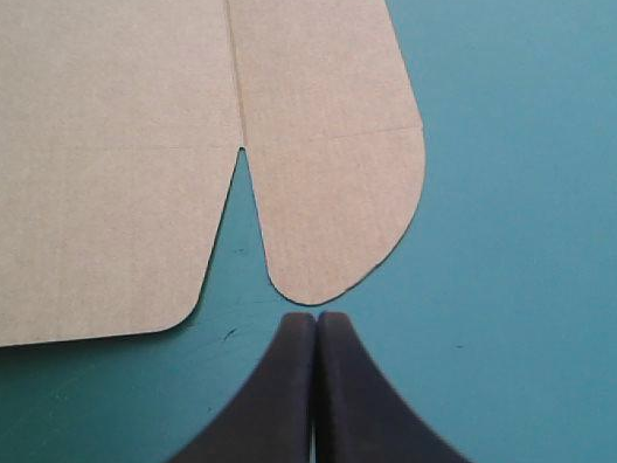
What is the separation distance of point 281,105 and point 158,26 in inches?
3.83

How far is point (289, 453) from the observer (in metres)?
0.072

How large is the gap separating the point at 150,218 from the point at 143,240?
1.2cm

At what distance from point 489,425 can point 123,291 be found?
0.168 meters

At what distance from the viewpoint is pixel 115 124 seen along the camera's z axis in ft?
1.007

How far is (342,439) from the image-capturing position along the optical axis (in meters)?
0.076

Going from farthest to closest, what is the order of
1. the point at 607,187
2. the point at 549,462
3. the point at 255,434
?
the point at 607,187
the point at 549,462
the point at 255,434

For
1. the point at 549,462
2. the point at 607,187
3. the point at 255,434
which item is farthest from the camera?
the point at 607,187

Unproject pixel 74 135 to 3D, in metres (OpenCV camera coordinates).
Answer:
(-0.122, -0.050, 0.300)

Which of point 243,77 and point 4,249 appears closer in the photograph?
point 4,249

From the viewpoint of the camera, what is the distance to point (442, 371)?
10.07 inches

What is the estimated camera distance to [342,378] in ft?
0.303

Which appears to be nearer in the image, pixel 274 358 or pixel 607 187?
pixel 274 358

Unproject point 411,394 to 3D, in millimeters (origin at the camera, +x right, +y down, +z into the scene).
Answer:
(44, 69, 250)

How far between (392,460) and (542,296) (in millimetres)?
223

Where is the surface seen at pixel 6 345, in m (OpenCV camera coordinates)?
(-0.128, 0.048, 0.249)

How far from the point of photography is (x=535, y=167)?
305 mm

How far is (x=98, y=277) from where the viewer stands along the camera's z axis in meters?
0.265

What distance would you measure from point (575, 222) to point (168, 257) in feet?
0.654

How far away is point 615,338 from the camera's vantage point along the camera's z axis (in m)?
0.259

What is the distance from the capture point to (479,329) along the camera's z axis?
26.5 centimetres

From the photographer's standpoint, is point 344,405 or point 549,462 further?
point 549,462

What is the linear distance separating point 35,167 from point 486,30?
10.62 inches
